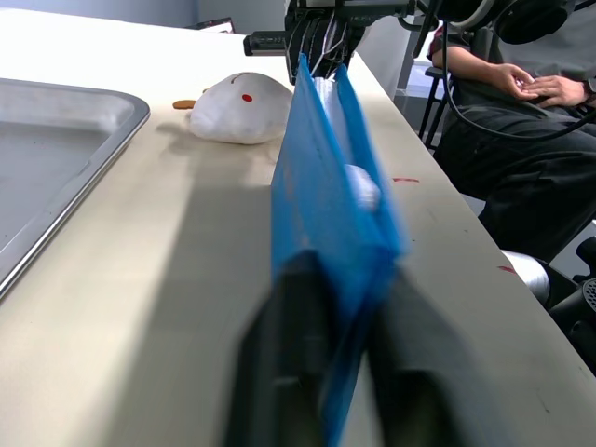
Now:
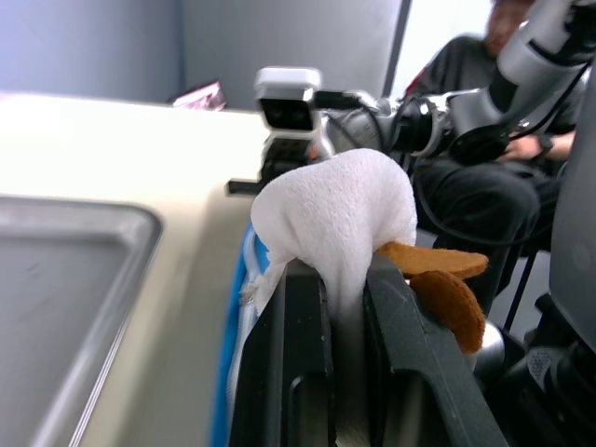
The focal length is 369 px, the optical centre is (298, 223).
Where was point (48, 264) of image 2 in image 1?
[9, 144]
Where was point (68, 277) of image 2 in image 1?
[30, 155]
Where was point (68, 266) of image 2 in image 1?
[32, 146]
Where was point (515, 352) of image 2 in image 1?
[562, 288]
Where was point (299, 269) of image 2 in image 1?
on the gripper
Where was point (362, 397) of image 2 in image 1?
on the gripper
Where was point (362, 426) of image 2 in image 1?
on the gripper
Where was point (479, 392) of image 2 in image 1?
on the gripper
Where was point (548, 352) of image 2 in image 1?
out of view
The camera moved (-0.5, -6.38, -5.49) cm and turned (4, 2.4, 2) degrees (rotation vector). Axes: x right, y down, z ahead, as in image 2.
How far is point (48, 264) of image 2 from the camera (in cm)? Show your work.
Match in image 1: (9, 144)
Lens distortion: small
With the camera's turn undone = (9, 144) rotated by (-4, -2.4, -2) degrees = (-15, 179)
Shift in y = 179 - 264 = -85 px
Pixels from centre = 179 - 223 = -44 px
Depth = (focal length · move down - pixels from centre · move ahead) / shift = (369 · (-6.38) - (-44) · (-5.49)) / (-85) = (-2354.22 - 241.56) / (-85) = -2595.78 / (-85) = 30.5 cm
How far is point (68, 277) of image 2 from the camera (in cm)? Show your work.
Match in image 1: (30, 155)
Lens distortion: small
With the camera's turn undone = (30, 155) rotated by (-4, -2.4, -2) degrees = (7, 189)
Shift in y = 189 - 277 = -88 px
Pixels from centre = 189 - 223 = -34 px
Depth = (focal length · move down - pixels from centre · move ahead) / shift = (369 · (-6.38) - (-34) · (-5.49)) / (-88) = (-2354.22 - 186.66) / (-88) = -2540.88 / (-88) = 28.9 cm
